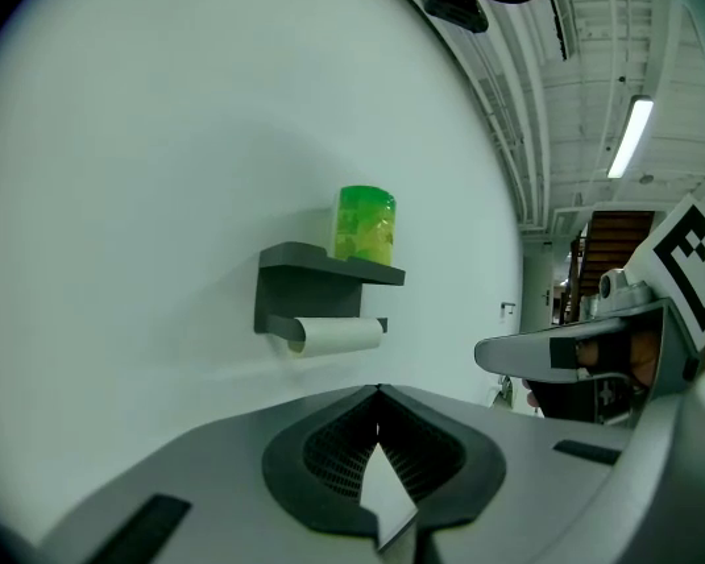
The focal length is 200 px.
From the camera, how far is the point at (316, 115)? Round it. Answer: 10 in
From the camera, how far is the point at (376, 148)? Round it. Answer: 13 in
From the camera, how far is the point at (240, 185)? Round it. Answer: 8 in
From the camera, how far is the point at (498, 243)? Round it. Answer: 45 in
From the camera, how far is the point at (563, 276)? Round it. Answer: 109 in
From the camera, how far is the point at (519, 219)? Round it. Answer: 101 in
